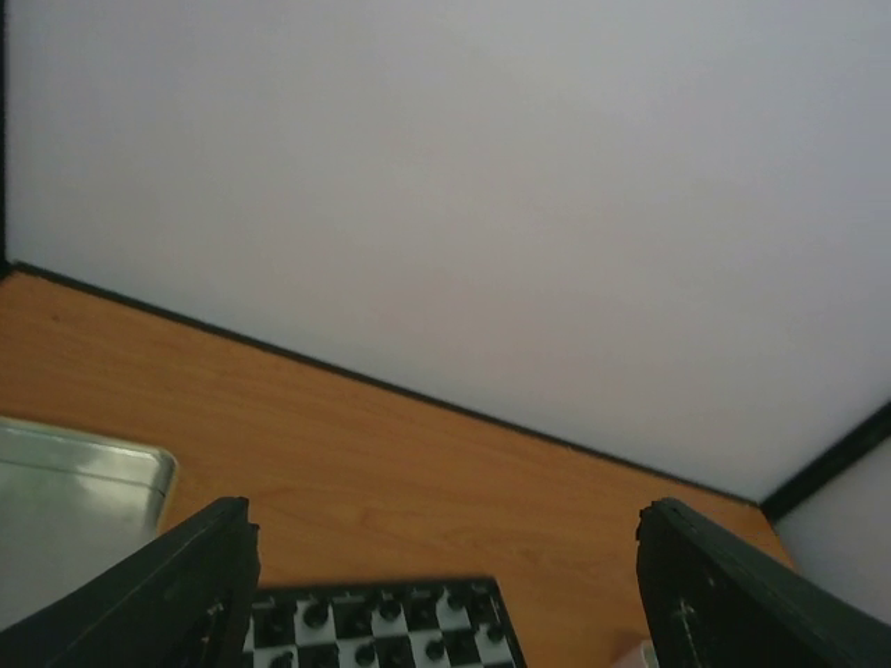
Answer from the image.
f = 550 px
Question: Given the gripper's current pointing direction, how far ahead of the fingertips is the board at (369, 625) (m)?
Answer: 0.227 m.

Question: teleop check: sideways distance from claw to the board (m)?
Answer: Left 0.062 m.

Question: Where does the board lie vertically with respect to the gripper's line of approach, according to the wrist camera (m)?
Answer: Down 0.325 m.

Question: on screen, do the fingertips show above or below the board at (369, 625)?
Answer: Above.

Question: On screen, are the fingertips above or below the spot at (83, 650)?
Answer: Above.

